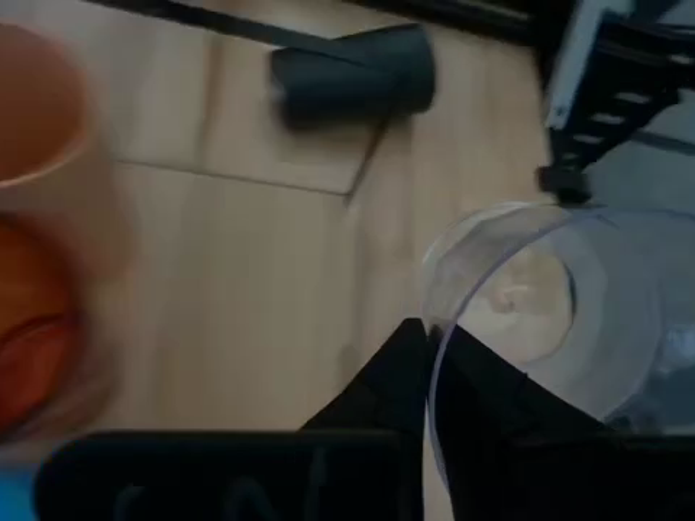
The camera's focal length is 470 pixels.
Input: Please determine how far apart the spot at (x=384, y=115) and the spot at (x=356, y=177) are. Answer in centimeters.
Output: 6.0
Input: Which is nearer to the camera, would you say: the spot at (x=233, y=107) or the spot at (x=527, y=97)?
Output: spot at (x=233, y=107)
Input: Work out how far the spot at (x=426, y=225) is from the camera's viewpoint. Answer in centimeters.
Output: 41.4
